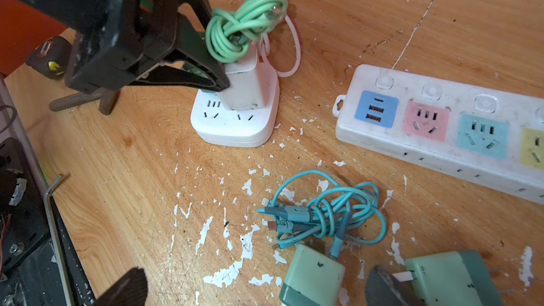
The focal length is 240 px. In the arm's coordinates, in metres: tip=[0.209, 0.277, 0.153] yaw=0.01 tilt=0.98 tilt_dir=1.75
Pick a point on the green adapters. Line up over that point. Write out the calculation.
Green adapters: pixel (313, 286)
Where the gripper would land: (287, 277)
Offset right in the picture ≈ 0.020 m
Offset up in the picture ≈ -0.006 m
Picture right, in the arm's axes = (cos(yaw), sin(yaw)) = (cos(0.01), sin(0.01)) = (1.000, 0.010)
Picture up, in the arm's axes = (-sin(yaw), cos(yaw)) = (-0.010, 1.000)
Move = offset right * picture right + offset up * picture up = 0.020 * (1.000, 0.010) + (-0.006) * (-0.010, 1.000) = (0.020, -0.006) m
New position = tip + move = (0.209, 0.277) + (0.020, -0.006) = (0.229, 0.271) m
Distance to move = sqrt(0.020^2 + (-0.006)^2) = 0.021 m
Lined up to begin with (within 0.02 m)? 0.021 >= 0.02, so no
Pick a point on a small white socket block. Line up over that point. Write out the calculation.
Small white socket block: pixel (237, 130)
Where the gripper would land: (287, 277)
Offset right in the picture ≈ -0.046 m
Offset up in the picture ≈ 0.133 m
Picture right, in the arm's axes = (cos(yaw), sin(yaw)) = (cos(0.01), sin(0.01)) = (1.000, 0.010)
Picture up, in the arm's axes = (-sin(yaw), cos(yaw)) = (-0.010, 1.000)
Move = offset right * picture right + offset up * picture up = -0.046 * (1.000, 0.010) + 0.133 * (-0.010, 1.000) = (-0.047, 0.133) m
New position = tip + move = (0.209, 0.277) + (-0.047, 0.133) = (0.162, 0.410) m
Distance to move = sqrt((-0.047)^2 + 0.133^2) = 0.141 m
Lined up to begin with (within 0.02 m)? 0.141 >= 0.02, so no
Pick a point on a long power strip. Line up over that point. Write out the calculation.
Long power strip: pixel (473, 137)
Where the gripper would land: (287, 277)
Offset right in the picture ≈ 0.166 m
Offset up in the picture ≈ 0.098 m
Picture right, in the arm's axes = (cos(yaw), sin(yaw)) = (cos(0.01), sin(0.01)) = (1.000, 0.010)
Picture up, in the arm's axes = (-sin(yaw), cos(yaw)) = (-0.010, 1.000)
Move = offset right * picture right + offset up * picture up = 0.166 * (1.000, 0.010) + 0.098 * (-0.010, 1.000) = (0.165, 0.100) m
New position = tip + move = (0.209, 0.277) + (0.165, 0.100) = (0.374, 0.377) m
Distance to move = sqrt(0.165^2 + 0.100^2) = 0.193 m
Lined up to begin with (within 0.02 m)? 0.193 >= 0.02, so no
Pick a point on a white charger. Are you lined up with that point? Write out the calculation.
White charger: pixel (245, 90)
Where the gripper would land: (287, 277)
Offset right in the picture ≈ -0.024 m
Offset up in the picture ≈ 0.148 m
Picture right, in the arm's axes = (cos(yaw), sin(yaw)) = (cos(0.01), sin(0.01)) = (1.000, 0.010)
Picture up, in the arm's axes = (-sin(yaw), cos(yaw)) = (-0.010, 1.000)
Move = offset right * picture right + offset up * picture up = -0.024 * (1.000, 0.010) + 0.148 * (-0.010, 1.000) = (-0.025, 0.148) m
New position = tip + move = (0.209, 0.277) + (-0.025, 0.148) = (0.184, 0.425) m
Distance to move = sqrt((-0.025)^2 + 0.148^2) = 0.150 m
Lined up (within 0.02 m)? 0.150 >= 0.02, so no
